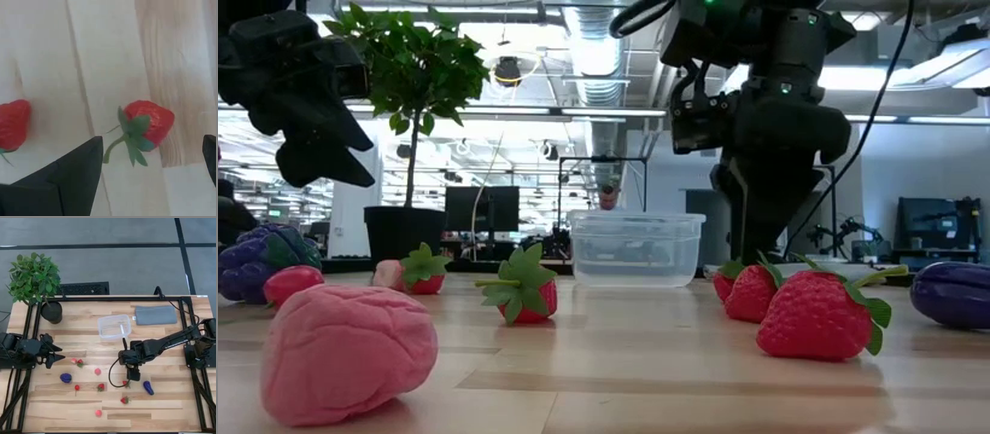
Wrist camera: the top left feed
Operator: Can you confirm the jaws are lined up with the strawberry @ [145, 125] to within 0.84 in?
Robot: yep
